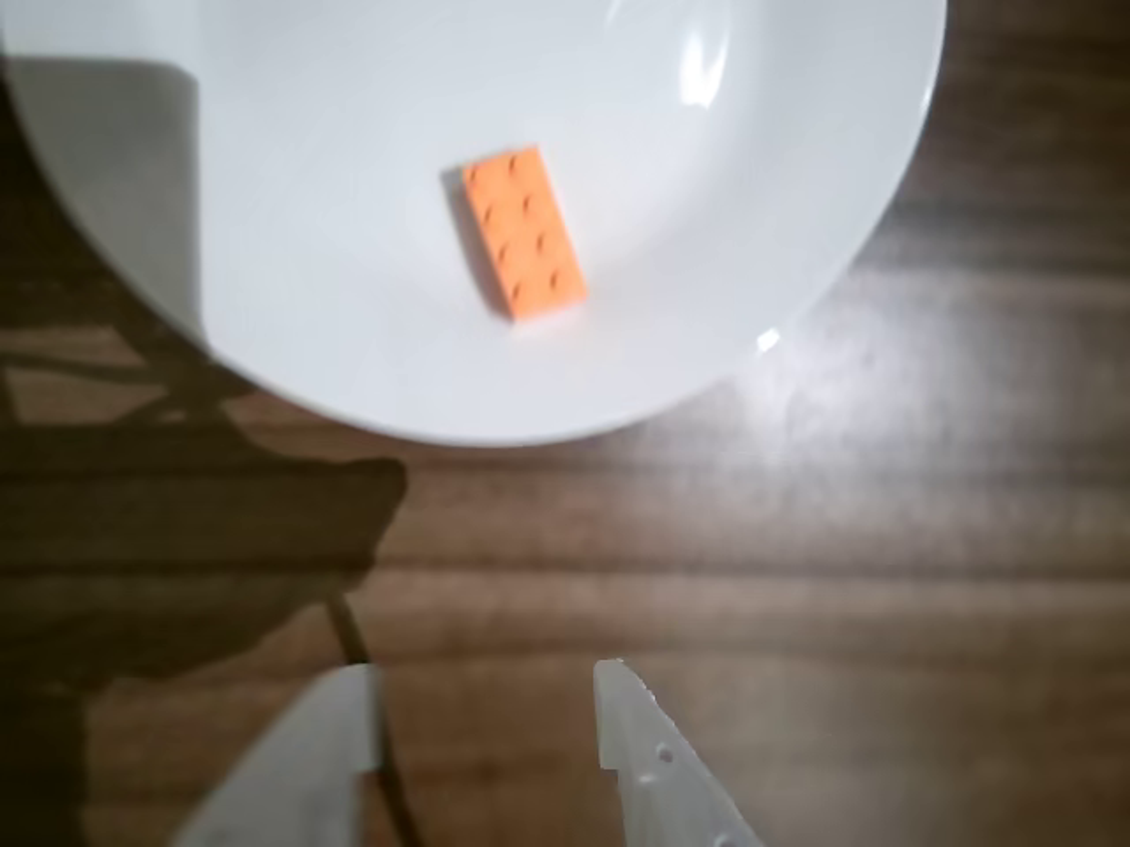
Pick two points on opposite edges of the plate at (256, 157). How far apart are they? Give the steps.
Actual size ≈ 15.3 cm
Opposite edges: (78, 222), (874, 222)
Apparent size = 874 − 78 = 796 px
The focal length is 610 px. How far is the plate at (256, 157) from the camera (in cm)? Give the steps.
Distance from the camera = focal length × actual size ÷ apparent size = 610 × 15.3 ÷ 796 = 11.7 cm
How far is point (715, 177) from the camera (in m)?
0.13
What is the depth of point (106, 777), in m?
0.15
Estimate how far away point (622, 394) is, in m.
0.13
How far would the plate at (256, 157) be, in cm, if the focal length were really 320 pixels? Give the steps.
Distance from the camera = focal length × actual size ÷ apparent size = 320 × 15.3 ÷ 796 = 6.2 cm
